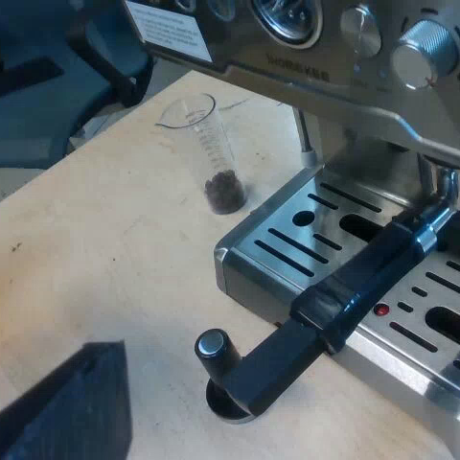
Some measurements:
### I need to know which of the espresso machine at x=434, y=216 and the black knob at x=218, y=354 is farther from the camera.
black knob

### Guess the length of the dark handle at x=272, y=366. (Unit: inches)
1.9

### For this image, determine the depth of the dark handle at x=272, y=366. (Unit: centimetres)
26.7

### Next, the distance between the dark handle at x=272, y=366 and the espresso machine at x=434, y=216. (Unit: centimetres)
11.4

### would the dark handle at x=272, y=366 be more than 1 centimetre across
Yes.

